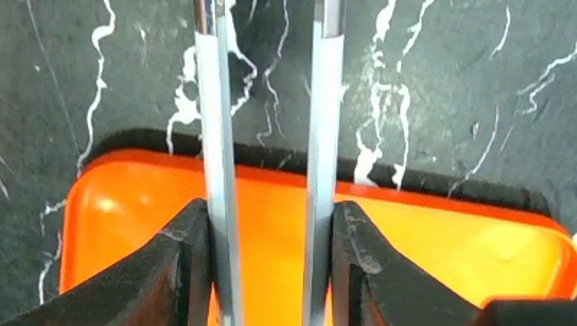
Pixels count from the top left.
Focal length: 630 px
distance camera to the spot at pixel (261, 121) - 8.4in
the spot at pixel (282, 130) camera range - 8.5in
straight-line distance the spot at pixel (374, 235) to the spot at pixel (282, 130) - 4.1in
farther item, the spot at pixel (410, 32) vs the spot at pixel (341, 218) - The spot at pixel (410, 32)
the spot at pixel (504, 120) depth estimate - 8.5in
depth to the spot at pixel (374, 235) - 4.6in
